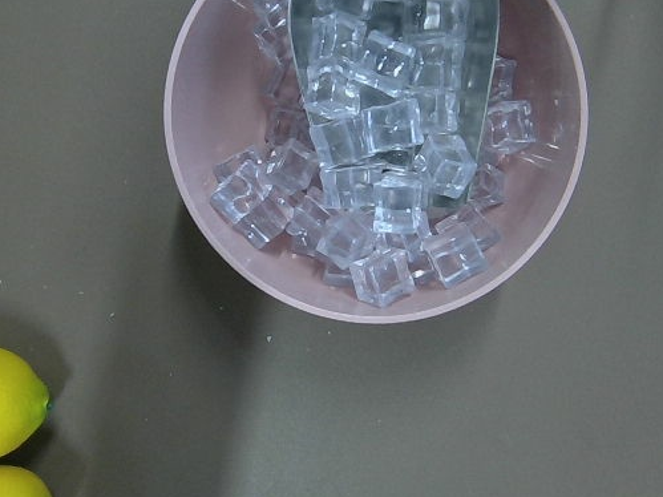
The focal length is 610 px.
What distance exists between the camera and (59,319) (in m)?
0.382

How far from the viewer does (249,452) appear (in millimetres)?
383

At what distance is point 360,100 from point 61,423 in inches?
10.60

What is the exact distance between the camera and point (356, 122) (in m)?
0.296

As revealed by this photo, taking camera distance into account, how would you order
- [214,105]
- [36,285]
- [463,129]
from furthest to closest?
[36,285] → [214,105] → [463,129]

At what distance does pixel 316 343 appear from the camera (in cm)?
38.4

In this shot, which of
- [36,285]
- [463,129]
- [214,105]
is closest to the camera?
[463,129]

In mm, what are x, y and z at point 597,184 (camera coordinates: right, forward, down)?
(166, 385, -40)

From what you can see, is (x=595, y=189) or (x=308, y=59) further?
(x=595, y=189)

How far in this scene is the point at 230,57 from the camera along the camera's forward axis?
1.081 feet

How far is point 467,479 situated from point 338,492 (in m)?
0.080

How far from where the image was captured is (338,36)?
0.299 meters

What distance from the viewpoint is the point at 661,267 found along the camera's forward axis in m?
0.386

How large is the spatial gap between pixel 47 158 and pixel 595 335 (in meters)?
0.360

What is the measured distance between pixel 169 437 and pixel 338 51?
0.252 meters

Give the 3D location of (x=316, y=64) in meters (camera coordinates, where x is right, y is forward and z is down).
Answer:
(-0.007, 0.301, -0.091)

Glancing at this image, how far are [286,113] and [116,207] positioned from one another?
12.4cm

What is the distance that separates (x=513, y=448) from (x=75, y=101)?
13.73 inches

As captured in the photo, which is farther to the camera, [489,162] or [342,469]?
[342,469]

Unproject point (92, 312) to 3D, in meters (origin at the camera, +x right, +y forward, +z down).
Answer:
(-0.149, 0.382, 0.040)

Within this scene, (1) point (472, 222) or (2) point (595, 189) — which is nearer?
(1) point (472, 222)

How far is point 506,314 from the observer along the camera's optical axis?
38.5 centimetres

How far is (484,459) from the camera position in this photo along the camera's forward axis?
0.385m
